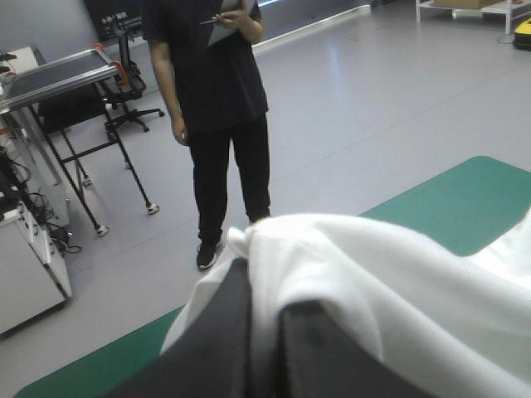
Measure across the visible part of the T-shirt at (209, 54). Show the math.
True size ~ 30.3 cm
Edges: (176, 70), (243, 38)
Apparent size = sqrt((243 - 176)**2 + (70 - 38)**2) = 74 px
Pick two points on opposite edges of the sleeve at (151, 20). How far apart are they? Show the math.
True size ~ 8.9 cm
Edges: (142, 21), (165, 20)
Apparent size = sqrt((165 - 142)**2 + (21 - 20)**2) = 23 px
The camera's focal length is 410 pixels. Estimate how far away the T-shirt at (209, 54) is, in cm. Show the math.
Distance = focal length * true size / apparent size = 410 * 30.3 / 74 = 167.9 cm
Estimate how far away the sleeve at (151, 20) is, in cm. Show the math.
Distance = focal length * true size / apparent size = 410 * 8.9 / 23 = 158.7 cm
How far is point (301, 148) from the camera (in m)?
3.033
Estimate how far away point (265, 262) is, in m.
0.106
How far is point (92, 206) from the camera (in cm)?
313.4
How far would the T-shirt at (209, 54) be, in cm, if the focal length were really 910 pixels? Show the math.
Distance = focal length * true size / apparent size = 910 * 30.3 / 74 = 372.6 cm
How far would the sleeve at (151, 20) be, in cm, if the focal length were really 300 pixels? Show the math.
Distance = focal length * true size / apparent size = 300 * 8.9 / 23 = 116.1 cm
